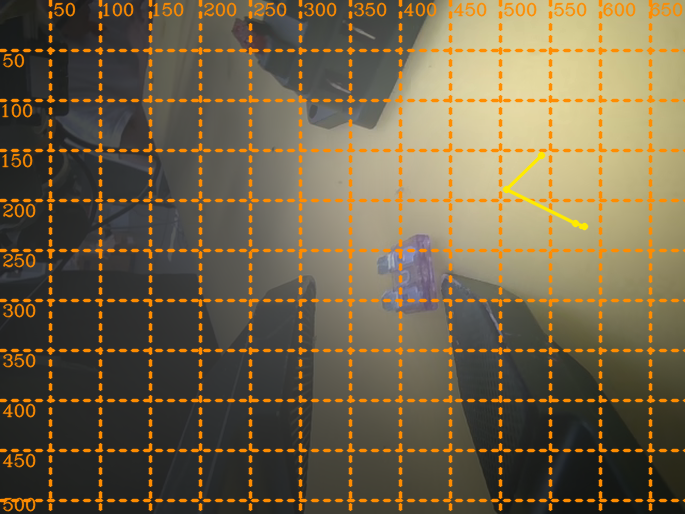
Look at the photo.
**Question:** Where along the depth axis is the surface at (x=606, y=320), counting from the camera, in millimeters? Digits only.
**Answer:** 74

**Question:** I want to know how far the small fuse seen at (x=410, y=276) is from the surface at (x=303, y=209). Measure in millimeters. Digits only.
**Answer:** 73

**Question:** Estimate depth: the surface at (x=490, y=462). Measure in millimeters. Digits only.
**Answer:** 71

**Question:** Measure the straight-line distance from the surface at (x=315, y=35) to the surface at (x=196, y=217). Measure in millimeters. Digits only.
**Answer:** 206

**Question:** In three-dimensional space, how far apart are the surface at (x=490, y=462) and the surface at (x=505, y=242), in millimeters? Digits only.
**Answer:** 45

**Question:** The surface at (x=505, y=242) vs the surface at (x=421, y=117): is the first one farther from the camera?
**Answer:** No

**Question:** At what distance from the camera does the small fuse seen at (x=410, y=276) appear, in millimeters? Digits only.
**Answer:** 104

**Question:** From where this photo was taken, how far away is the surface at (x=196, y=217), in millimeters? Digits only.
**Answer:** 292

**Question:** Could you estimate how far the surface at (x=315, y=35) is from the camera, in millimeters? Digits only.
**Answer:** 112

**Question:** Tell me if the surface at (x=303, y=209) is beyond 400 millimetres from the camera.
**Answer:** No

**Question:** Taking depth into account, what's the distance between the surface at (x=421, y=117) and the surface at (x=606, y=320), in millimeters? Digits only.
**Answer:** 70

